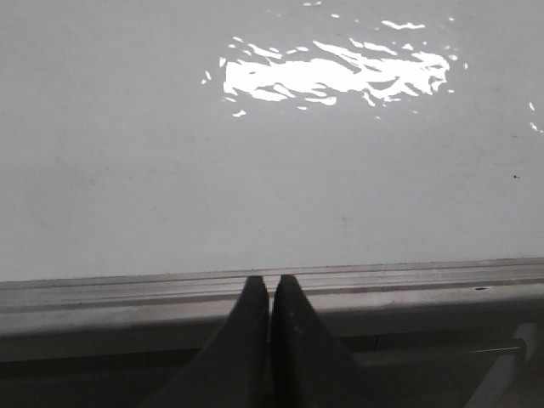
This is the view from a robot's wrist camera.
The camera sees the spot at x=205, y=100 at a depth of 171mm.
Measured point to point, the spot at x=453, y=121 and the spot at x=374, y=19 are 58mm apart.
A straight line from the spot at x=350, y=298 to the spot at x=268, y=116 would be 80mm long.
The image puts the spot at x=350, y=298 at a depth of 162mm.
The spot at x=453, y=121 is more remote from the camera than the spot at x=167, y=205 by 27mm.
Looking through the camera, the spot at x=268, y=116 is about 174mm away.
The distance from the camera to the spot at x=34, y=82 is 161mm.
